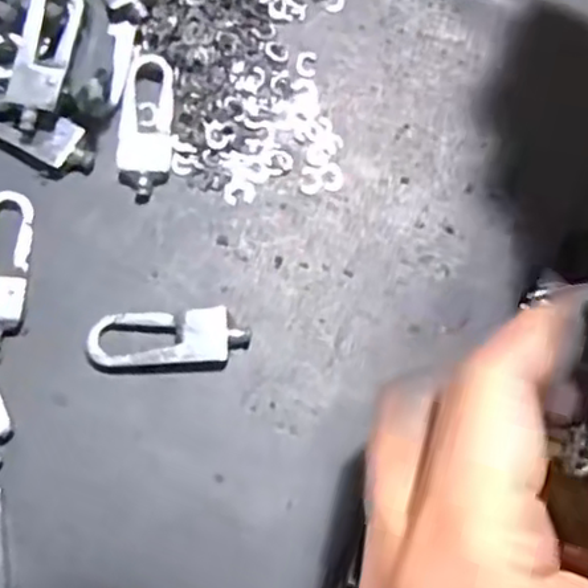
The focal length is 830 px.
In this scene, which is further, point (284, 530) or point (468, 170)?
point (468, 170)

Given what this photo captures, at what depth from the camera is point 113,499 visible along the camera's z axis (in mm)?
220

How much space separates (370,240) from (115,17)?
0.103m

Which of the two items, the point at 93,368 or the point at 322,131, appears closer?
the point at 93,368

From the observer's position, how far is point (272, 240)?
239 mm

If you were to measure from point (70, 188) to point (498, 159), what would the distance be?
0.418ft

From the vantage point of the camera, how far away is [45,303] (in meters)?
0.229

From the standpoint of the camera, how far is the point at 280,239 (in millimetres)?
240

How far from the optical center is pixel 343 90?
0.829 feet

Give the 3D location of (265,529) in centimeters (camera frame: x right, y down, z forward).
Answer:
(-0.8, 6.2, 22.4)

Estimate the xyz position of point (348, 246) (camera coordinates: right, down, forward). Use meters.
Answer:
(0.016, -0.014, 0.241)

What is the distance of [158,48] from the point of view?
24.6cm

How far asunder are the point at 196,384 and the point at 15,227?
69 millimetres

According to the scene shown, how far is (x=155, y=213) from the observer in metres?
0.238

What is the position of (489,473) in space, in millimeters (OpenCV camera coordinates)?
(35, 33, 157)

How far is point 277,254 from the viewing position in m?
0.238

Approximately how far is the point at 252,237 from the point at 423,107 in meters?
0.067

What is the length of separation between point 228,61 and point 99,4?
0.043 m

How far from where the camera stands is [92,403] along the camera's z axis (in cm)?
22.4

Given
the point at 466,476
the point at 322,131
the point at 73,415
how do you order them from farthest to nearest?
1. the point at 322,131
2. the point at 73,415
3. the point at 466,476

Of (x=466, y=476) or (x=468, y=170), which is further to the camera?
(x=468, y=170)

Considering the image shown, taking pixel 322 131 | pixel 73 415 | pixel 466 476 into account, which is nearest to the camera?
pixel 466 476

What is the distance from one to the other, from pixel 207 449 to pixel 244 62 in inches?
4.50
